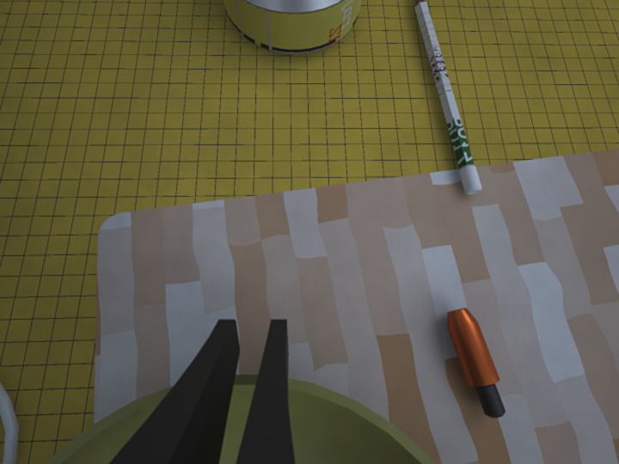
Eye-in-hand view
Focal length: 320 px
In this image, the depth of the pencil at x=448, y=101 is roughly 17.9 centimetres.
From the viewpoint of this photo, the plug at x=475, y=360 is 13.7 centimetres away.
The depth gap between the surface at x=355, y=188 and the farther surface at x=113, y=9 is 2.8 centimetres.
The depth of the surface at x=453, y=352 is 15.0 centimetres.
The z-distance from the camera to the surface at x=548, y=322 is 15.5 centimetres.
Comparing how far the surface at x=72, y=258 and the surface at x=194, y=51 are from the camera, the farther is the surface at x=194, y=51.
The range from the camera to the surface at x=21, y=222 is 16.0 centimetres.
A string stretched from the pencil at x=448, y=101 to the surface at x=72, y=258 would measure 21.5 centimetres.
